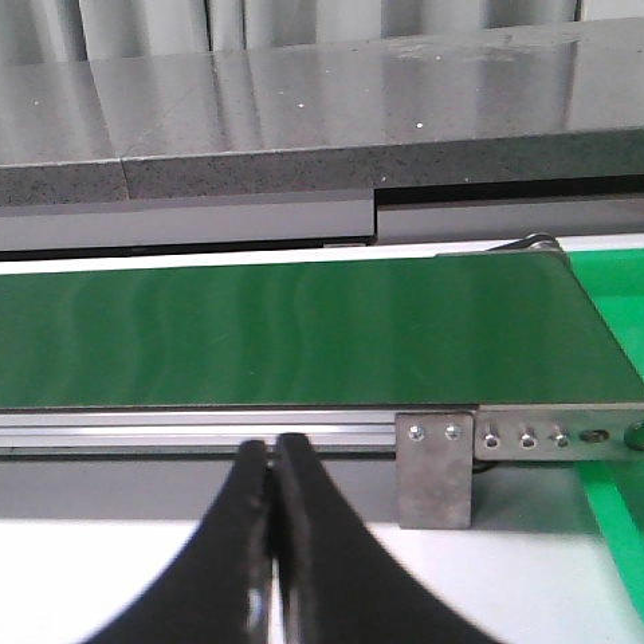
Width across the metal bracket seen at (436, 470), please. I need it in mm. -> 33 millimeters
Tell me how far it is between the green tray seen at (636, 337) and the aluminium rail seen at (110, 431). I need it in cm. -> 33.3 centimeters
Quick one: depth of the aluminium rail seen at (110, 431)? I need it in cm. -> 31.1 centimeters
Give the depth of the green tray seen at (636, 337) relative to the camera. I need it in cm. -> 42.6 centimeters
